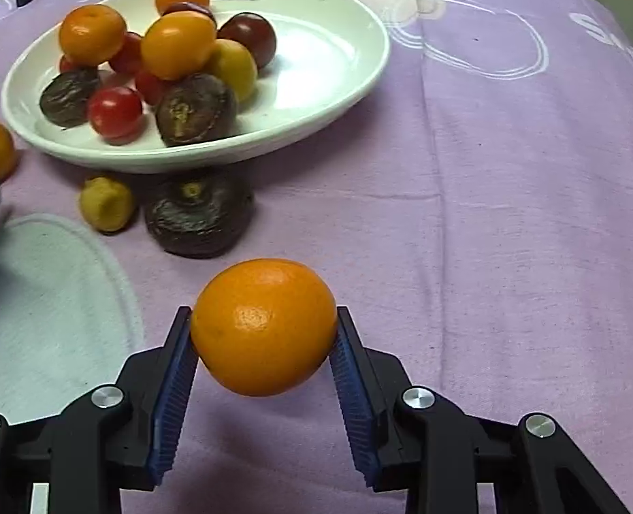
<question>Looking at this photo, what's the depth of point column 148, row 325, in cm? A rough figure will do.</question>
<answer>About 16 centimetres</answer>
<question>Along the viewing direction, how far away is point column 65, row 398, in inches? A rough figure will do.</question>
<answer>About 5 inches</answer>
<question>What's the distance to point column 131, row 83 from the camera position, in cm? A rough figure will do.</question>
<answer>About 24 centimetres</answer>
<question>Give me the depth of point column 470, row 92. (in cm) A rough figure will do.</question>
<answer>About 25 centimetres</answer>
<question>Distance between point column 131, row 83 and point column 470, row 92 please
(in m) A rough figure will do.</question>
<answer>About 0.23 metres</answer>
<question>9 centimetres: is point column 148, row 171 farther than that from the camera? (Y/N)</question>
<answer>Y</answer>
